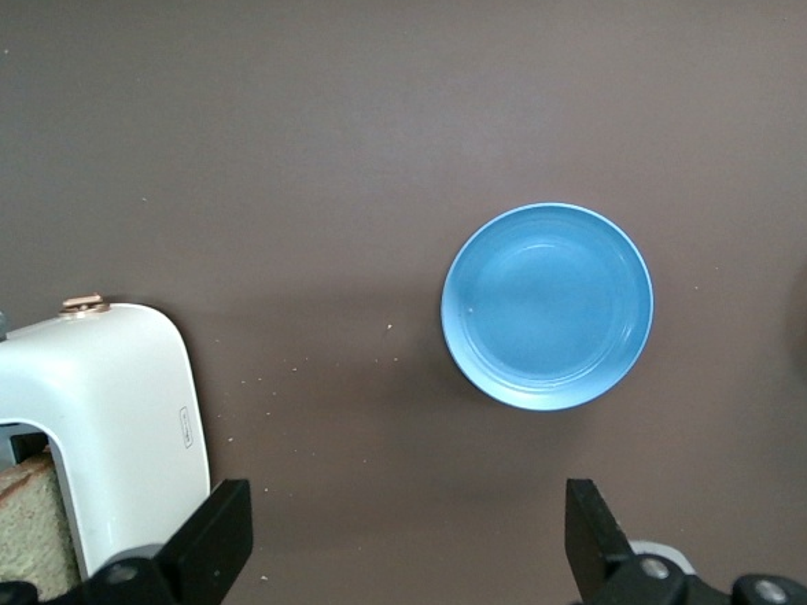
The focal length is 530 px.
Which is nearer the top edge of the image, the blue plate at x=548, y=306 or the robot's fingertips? The blue plate at x=548, y=306.
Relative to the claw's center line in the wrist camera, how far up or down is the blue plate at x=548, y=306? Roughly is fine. Up: 13 millimeters.
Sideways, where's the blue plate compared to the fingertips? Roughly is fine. Right: 111 millimeters.
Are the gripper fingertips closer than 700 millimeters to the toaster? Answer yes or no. Yes.
